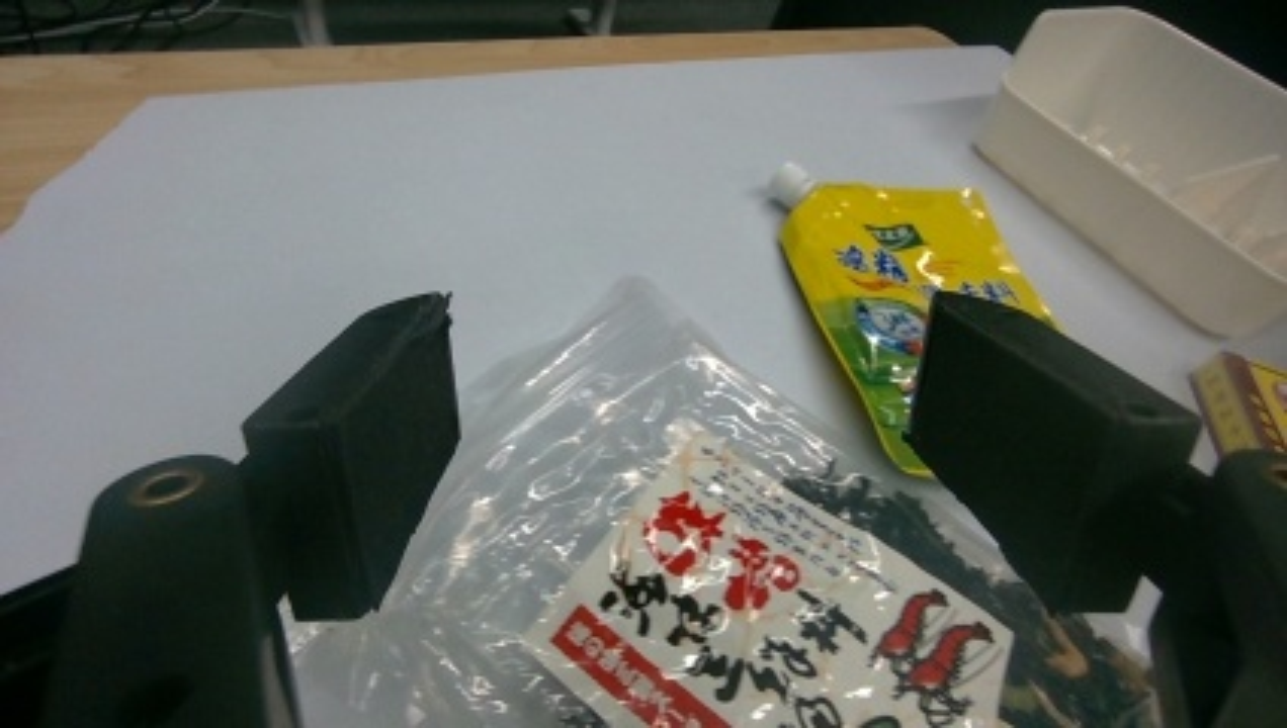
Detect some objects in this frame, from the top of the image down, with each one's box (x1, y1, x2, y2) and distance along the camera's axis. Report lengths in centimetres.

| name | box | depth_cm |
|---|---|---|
| white plastic bin | [974, 9, 1287, 337] | 48.1 |
| yellow spout pouch | [771, 164, 1053, 476] | 34.8 |
| clear plastic food bag | [291, 282, 1150, 728] | 20.9 |
| small yellow box | [1190, 352, 1287, 455] | 32.4 |

